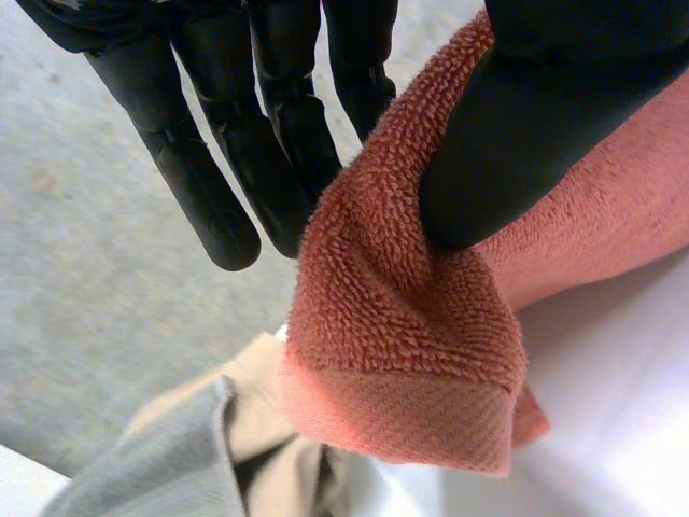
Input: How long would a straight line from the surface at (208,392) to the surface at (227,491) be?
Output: 6.9 cm
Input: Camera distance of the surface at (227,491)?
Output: 25.6 cm
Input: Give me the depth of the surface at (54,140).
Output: 57.8 cm
